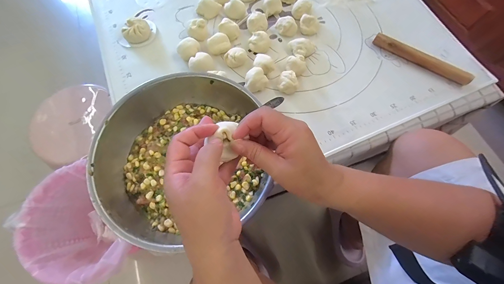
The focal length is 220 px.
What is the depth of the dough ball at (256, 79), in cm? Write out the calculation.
Edge pixels: (255, 66), (255, 92)
True span ≈ 5.2 cm
Span in the image = 92 - 66 = 26 px
Depth = focal length · true span / span in the image = 220 · 5.2 / 26 = 44.0 cm
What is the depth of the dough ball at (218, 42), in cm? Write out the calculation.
Edge pixels: (206, 44), (231, 44)
True span ≈ 5.4 cm
Span in the image = 231 - 206 = 25 px
Depth = focal length · true span / span in the image = 220 · 5.4 / 25 = 47.5 cm
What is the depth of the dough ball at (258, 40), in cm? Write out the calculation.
Edge pixels: (248, 42), (270, 42)
True span ≈ 5.0 cm
Span in the image = 270 - 248 = 22 px
Depth = focal length · true span / span in the image = 220 · 5.0 / 22 = 50.0 cm
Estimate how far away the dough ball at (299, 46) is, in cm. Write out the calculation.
Edge pixels: (287, 43), (315, 50)
True span ≈ 6.4 cm
Span in the image = √((315 - 287)² + (50 - 43)²) = 29 px
Depth = focal length · true span / span in the image = 220 · 6.4 / 29 = 48.6 cm
